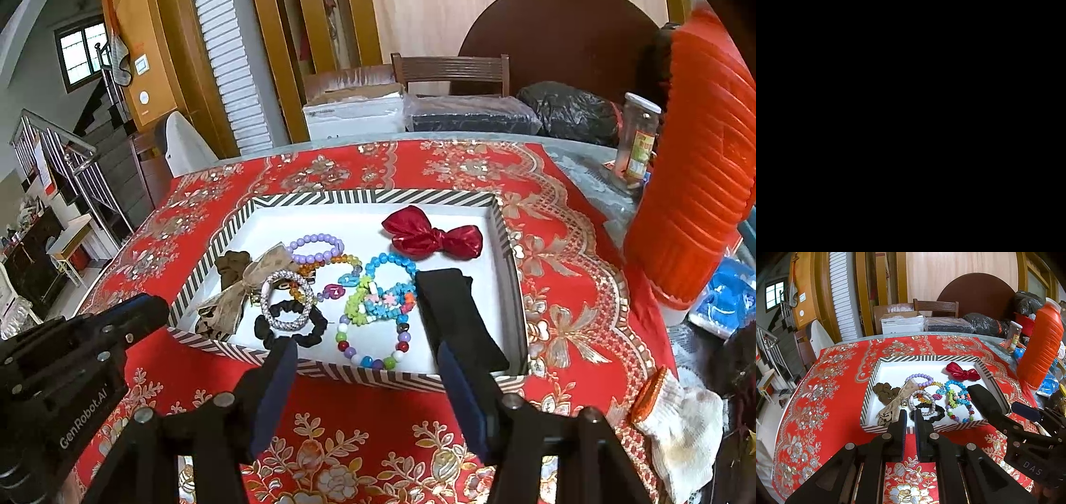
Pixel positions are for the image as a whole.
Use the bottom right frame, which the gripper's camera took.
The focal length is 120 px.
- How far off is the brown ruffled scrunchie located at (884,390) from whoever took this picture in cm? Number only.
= 27.3
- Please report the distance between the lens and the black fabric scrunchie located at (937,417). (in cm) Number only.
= 23.4
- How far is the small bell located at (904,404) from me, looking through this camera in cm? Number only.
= 26.0
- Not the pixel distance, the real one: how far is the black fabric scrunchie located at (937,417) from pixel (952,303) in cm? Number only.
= 96.9
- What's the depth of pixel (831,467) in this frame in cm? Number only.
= 4.3
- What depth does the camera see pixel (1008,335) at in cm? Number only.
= 42.0
